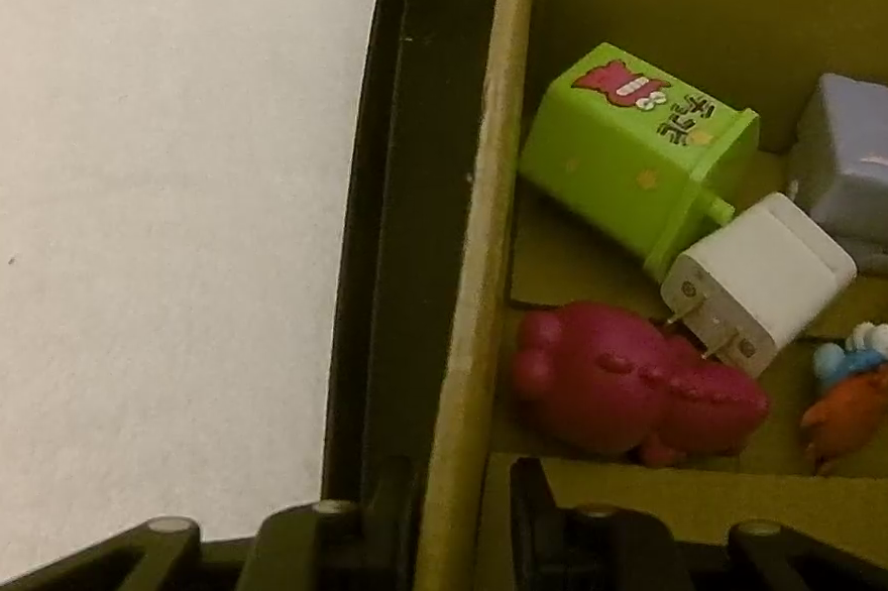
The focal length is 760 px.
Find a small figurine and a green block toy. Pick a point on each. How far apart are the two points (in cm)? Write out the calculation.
Small figurine: pixel (594, 374), depth ≈ 17.7 cm
Green block toy: pixel (645, 155), depth ≈ 18.5 cm
Offset across the image ≈ 5.6 cm
Depth offset = 18.5 - 17.7 = 0.8 cm
Distance = √(offset across the image² + depth offset²) = √(5.6² + 0.8²) = 5.7 cm
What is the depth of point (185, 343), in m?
0.229
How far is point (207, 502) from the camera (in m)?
0.208
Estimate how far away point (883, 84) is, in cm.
20.5
